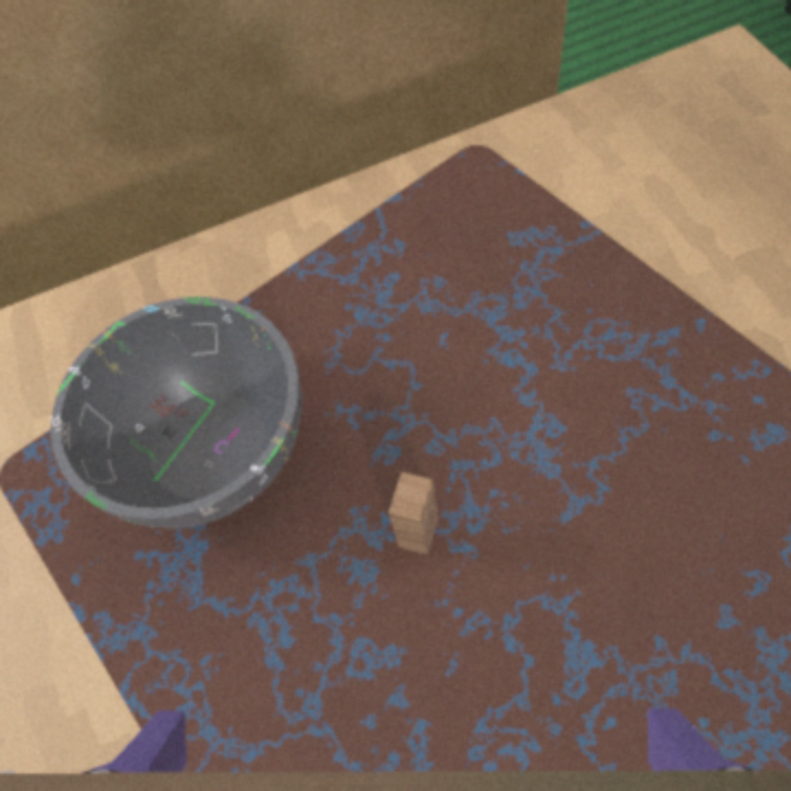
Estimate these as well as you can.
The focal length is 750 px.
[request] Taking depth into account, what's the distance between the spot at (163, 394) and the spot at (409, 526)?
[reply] approximately 0.175 m
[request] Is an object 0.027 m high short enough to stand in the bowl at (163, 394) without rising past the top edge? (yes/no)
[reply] yes
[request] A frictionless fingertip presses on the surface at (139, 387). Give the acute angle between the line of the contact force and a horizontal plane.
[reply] approximately 34°
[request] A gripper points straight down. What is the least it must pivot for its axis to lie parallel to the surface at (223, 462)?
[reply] approximately 90°
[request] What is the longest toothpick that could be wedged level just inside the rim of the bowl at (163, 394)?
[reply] approximately 0.117 m
